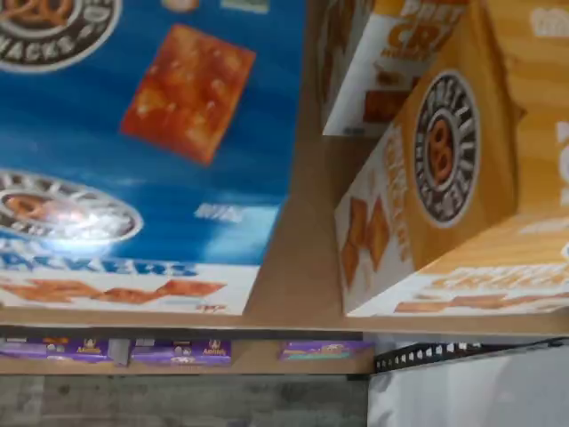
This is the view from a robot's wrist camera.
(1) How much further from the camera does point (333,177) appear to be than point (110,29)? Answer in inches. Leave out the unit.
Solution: 9.3
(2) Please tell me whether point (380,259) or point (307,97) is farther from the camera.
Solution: point (307,97)
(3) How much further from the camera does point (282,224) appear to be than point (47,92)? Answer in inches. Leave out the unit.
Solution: 8.9
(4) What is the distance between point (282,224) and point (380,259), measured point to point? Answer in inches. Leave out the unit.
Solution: 4.3
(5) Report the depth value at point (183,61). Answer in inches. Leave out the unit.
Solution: 5.6
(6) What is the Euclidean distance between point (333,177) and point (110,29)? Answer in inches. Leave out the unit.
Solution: 9.8
